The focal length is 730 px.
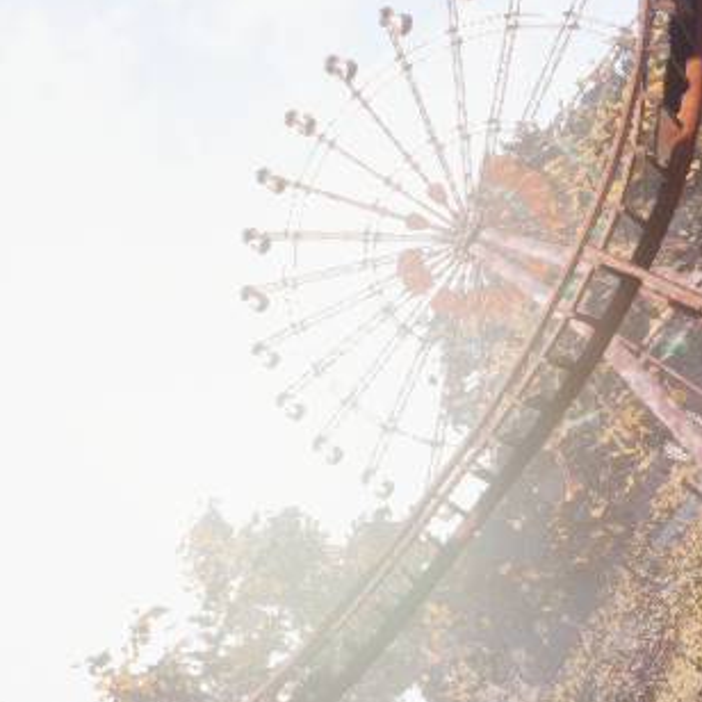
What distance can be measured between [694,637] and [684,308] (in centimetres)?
3491

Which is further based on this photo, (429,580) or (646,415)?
(646,415)

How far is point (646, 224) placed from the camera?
14.5 m

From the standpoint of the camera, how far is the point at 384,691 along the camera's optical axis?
230 ft

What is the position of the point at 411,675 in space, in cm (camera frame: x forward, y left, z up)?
(7597, -601, -3472)

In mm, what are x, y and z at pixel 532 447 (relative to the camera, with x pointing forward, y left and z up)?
(15159, -3386, -2032)

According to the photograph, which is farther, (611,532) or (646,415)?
(611,532)

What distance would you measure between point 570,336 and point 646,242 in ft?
244

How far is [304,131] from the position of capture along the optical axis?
2729 inches

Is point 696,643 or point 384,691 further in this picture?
point 384,691

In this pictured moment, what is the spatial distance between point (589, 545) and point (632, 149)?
6326 cm

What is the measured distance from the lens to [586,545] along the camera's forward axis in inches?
2794

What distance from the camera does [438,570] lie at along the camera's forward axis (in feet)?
49.1

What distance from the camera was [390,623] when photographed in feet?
47.6

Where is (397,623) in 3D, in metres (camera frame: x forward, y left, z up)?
(14.50, -0.86, -5.54)

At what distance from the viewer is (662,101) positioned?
563 inches

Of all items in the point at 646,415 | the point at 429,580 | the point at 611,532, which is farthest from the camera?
the point at 611,532

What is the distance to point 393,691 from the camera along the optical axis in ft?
246

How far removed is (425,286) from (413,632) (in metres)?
30.6

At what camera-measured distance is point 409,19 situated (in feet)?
219

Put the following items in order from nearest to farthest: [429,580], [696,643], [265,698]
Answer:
[265,698], [429,580], [696,643]

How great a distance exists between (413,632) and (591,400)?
90.9ft

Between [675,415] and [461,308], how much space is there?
56.8ft
